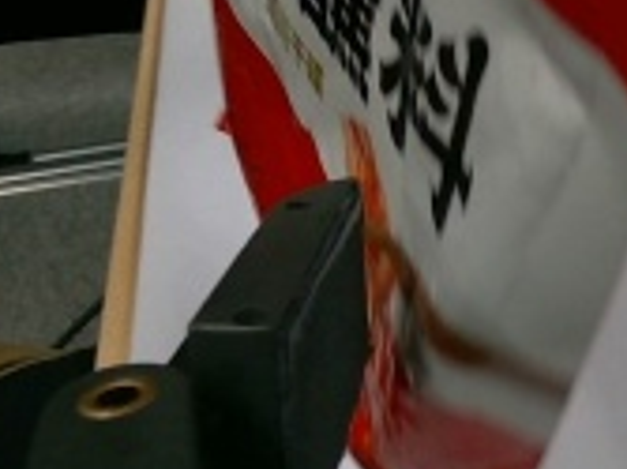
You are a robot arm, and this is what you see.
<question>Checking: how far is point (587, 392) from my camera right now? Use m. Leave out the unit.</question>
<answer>0.208</answer>
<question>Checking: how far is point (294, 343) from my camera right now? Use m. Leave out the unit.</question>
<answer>0.072</answer>
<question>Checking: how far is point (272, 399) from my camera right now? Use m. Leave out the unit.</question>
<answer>0.071</answer>
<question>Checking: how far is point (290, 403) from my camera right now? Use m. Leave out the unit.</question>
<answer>0.072</answer>
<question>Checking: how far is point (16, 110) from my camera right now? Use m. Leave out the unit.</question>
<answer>1.528</answer>
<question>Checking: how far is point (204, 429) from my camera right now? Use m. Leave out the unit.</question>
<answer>0.072</answer>
